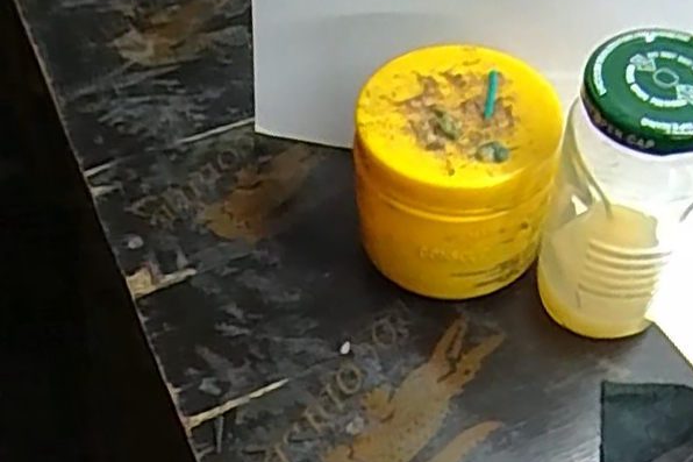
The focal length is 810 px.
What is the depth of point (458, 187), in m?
0.348
